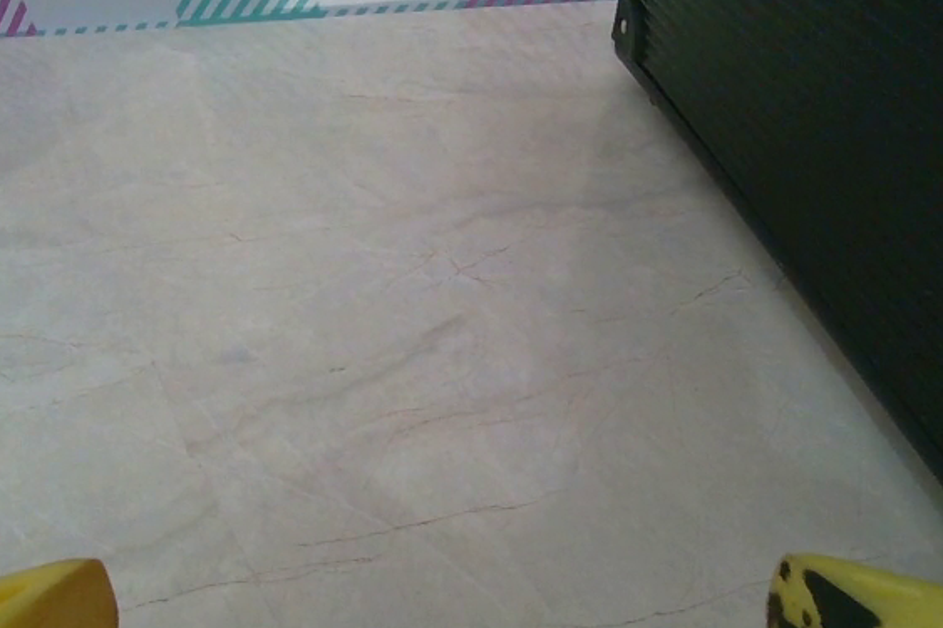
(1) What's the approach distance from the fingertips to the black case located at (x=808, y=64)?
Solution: About 13.6 cm
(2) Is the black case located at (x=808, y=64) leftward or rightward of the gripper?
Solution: Right
